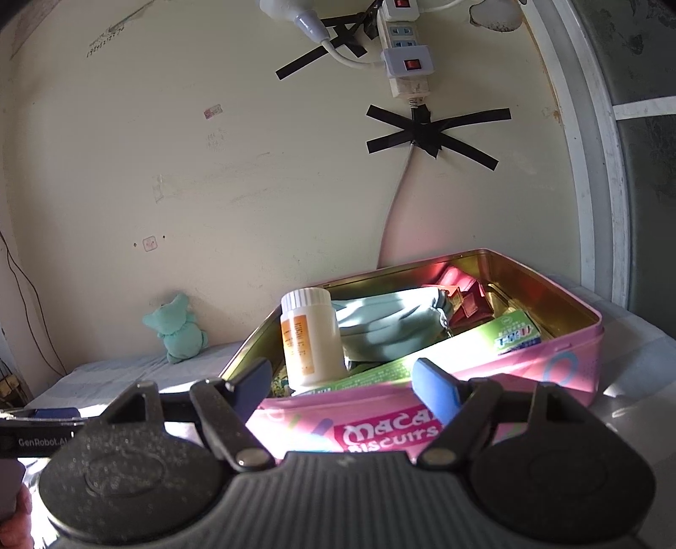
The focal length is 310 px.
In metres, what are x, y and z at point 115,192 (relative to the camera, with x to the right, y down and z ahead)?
(-0.438, -0.185, 0.459)

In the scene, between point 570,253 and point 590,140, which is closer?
point 590,140

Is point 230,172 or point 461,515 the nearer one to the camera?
point 461,515

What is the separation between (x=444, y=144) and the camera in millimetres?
411

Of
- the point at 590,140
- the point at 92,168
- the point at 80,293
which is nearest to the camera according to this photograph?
the point at 590,140

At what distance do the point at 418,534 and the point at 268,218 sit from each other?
18.55 inches

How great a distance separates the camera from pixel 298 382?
254 mm

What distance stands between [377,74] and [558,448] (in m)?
0.485

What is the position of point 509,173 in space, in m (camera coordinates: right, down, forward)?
(0.251, -0.180, 0.419)

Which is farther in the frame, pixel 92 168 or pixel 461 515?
pixel 92 168

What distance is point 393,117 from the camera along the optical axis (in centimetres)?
40.3

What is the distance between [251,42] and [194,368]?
531 mm

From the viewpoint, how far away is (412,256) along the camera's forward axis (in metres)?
0.471

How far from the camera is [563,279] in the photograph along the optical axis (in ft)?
1.459

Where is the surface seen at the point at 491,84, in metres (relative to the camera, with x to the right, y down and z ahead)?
(0.224, -0.318, 0.375)

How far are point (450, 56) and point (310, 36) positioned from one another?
0.697 feet

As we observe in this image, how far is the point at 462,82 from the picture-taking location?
1.243 ft

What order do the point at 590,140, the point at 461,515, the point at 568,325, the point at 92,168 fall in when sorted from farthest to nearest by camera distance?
the point at 92,168
the point at 590,140
the point at 568,325
the point at 461,515

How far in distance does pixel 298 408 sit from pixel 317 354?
6.5 cm

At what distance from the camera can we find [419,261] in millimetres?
464

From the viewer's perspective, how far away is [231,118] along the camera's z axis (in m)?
0.416

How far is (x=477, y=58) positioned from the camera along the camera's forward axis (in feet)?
1.188

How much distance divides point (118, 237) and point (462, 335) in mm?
608
